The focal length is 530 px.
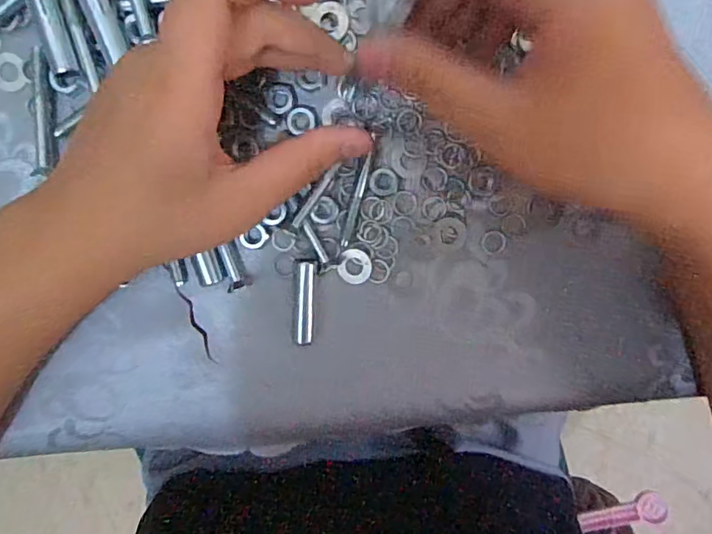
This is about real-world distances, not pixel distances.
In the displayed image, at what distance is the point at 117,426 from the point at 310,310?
0.375 ft

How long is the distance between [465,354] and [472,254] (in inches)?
1.94

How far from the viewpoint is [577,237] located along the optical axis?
0.242m

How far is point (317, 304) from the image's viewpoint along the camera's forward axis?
24.6 centimetres

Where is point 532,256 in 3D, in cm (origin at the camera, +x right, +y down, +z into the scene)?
(8.2, -0.5, 24.6)

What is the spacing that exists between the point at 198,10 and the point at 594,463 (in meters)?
1.089

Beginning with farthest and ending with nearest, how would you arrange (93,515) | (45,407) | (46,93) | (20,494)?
(93,515)
(20,494)
(45,407)
(46,93)

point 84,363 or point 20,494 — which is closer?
point 84,363

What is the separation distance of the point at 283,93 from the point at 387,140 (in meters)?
0.051

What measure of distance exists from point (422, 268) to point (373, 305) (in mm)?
29

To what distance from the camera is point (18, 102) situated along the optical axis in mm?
234

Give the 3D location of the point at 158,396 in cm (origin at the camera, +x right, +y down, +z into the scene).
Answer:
(-9.6, 6.3, 25.8)

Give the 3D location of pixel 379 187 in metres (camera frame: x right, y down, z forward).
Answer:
(0.011, -0.036, 0.240)

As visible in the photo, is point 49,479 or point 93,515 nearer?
point 49,479

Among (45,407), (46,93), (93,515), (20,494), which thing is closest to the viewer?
(46,93)

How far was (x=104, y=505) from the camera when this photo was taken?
58.7cm

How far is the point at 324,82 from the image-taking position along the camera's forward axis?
0.233m

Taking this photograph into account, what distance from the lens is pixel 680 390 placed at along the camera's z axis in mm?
261

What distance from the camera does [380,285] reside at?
25.0 centimetres

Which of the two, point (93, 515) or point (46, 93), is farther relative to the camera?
point (93, 515)

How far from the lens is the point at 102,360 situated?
253mm

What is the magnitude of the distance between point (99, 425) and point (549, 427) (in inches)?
15.28

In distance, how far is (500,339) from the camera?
256 millimetres
